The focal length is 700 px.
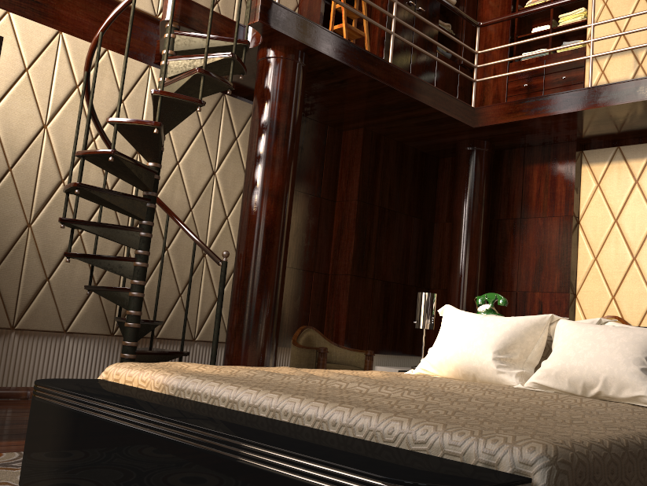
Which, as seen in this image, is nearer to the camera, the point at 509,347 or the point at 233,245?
the point at 509,347

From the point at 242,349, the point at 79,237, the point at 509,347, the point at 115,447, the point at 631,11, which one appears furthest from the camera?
the point at 631,11

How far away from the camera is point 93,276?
4.33m

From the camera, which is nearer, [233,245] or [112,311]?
[112,311]

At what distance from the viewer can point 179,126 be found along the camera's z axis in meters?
4.76

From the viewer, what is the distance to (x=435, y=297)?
11.4 ft

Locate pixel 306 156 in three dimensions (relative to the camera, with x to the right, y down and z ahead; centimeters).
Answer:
(-14, -70, 558)

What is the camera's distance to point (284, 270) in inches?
165

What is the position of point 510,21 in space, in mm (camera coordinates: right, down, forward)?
(1712, -2025, 6275)

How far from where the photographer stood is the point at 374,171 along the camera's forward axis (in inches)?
228

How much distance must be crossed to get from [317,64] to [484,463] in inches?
143

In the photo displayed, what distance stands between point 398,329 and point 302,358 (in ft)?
5.22

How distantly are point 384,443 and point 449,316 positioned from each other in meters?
1.50

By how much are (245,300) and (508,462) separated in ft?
9.85

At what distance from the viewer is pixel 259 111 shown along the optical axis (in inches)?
166

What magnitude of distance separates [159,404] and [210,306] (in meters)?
3.33

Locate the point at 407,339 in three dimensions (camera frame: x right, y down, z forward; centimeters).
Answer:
(73, 84, 605)

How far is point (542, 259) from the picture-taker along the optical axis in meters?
5.53

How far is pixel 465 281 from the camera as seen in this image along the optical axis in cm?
560

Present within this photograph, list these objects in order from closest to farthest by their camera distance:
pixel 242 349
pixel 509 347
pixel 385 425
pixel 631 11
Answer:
pixel 385 425 → pixel 509 347 → pixel 242 349 → pixel 631 11

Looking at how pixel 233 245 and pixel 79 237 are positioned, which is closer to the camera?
pixel 79 237

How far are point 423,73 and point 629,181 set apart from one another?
6.34 ft

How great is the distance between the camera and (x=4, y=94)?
398 cm
